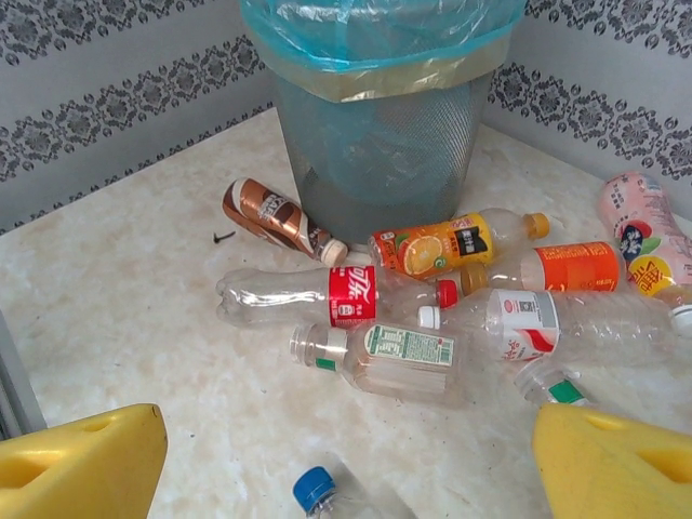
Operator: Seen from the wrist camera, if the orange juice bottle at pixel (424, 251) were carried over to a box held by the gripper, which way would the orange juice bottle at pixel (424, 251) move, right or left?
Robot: left
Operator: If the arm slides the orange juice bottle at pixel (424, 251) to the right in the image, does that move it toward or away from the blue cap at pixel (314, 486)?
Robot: away from
